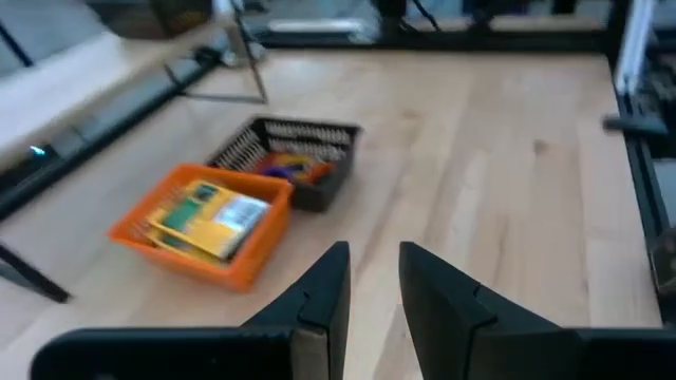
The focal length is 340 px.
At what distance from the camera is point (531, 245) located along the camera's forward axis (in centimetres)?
31.2

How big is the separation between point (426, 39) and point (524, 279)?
493mm

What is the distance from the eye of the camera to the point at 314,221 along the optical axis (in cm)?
37.5

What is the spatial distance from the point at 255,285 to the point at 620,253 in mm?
328

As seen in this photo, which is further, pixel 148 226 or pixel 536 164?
pixel 536 164

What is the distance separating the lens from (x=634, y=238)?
0.301 metres

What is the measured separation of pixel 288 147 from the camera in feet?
1.478

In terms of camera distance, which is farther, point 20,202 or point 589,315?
point 20,202

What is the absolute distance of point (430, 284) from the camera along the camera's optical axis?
0.076 metres

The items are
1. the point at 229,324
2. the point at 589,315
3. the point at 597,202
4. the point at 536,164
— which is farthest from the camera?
the point at 536,164

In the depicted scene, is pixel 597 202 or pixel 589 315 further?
pixel 597 202

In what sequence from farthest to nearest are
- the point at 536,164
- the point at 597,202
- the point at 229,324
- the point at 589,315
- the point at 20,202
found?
the point at 20,202, the point at 536,164, the point at 597,202, the point at 229,324, the point at 589,315

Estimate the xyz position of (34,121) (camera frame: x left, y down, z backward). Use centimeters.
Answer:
(28.9, -6.8, -32.0)

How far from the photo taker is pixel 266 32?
2.608 ft

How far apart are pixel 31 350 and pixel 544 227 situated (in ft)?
1.622

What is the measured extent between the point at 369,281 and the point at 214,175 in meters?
0.198

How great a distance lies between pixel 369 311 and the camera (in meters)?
0.291

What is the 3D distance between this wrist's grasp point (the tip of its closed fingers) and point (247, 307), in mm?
240

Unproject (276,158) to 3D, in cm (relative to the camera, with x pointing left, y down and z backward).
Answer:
(8.4, -4.5, -44.6)

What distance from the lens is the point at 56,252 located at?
1.326 feet

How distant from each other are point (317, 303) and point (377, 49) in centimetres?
68.4

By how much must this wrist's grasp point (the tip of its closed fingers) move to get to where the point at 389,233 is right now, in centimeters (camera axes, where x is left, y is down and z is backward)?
(-3.9, 2.2, -23.8)

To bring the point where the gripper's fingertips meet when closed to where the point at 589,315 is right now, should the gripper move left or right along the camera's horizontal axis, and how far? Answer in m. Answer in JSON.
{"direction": "right", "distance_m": 0.182}

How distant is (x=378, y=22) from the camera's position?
0.677 m

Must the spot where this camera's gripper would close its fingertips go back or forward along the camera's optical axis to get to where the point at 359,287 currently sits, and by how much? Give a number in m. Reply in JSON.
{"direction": "forward", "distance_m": 0.200}

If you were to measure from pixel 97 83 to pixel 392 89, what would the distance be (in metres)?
0.397

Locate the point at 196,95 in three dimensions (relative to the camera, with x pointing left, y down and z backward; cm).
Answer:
(27.6, -18.8, -65.5)
